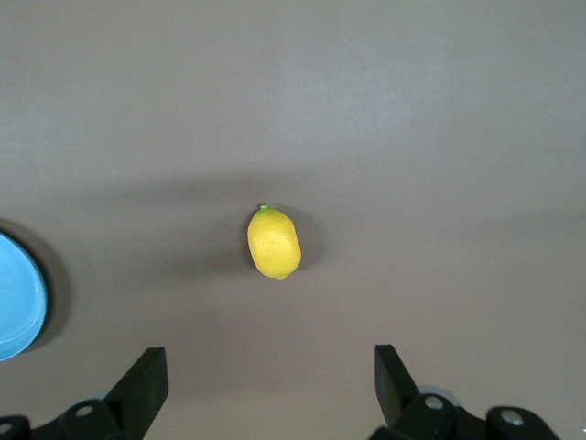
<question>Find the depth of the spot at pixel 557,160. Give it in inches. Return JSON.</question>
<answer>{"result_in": 17.2}</answer>
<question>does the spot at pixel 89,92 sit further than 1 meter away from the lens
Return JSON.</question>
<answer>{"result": false}</answer>
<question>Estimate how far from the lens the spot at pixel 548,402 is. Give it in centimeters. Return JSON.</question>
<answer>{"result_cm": 51.9}</answer>
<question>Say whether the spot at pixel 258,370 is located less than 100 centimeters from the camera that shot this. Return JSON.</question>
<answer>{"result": true}</answer>
